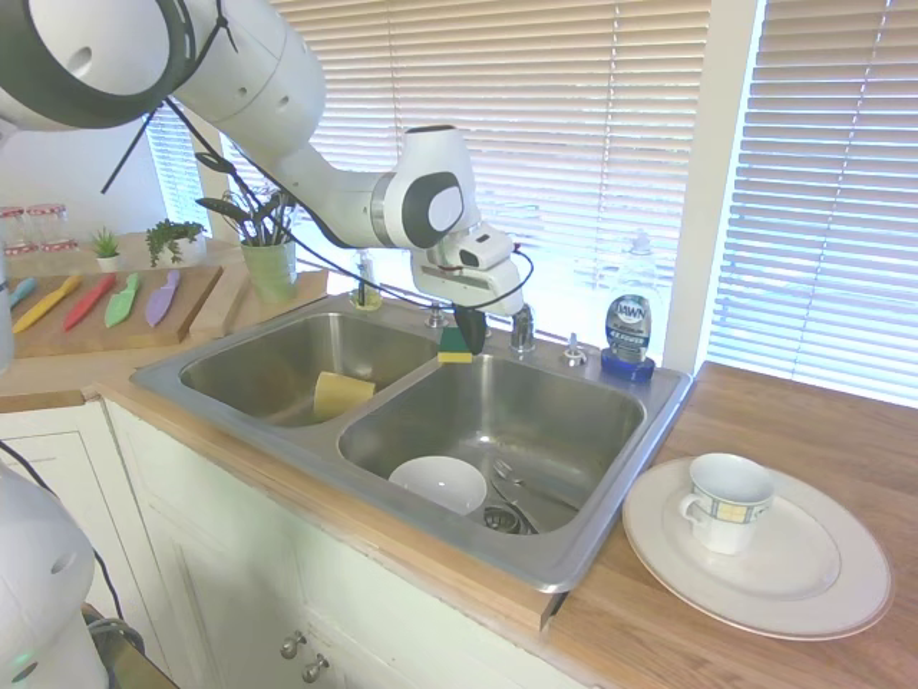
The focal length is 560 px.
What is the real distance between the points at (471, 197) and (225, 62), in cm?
37.1
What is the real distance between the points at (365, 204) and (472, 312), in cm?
24.1
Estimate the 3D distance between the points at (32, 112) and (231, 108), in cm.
14.9
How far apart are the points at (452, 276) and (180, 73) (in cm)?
49.4
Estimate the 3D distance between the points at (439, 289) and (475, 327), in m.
0.08
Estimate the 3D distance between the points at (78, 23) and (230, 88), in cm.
14.9
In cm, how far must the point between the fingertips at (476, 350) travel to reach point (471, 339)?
3.2
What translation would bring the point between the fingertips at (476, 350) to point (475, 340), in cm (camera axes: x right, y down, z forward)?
-0.3, -1.6, -3.0
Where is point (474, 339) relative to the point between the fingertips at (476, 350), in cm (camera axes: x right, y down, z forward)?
-0.5, -1.8, -3.1
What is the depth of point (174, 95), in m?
0.44
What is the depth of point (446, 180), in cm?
67.2
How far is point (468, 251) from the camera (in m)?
0.73
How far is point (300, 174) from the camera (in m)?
0.63
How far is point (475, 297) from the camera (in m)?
0.80
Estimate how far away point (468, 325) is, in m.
0.85
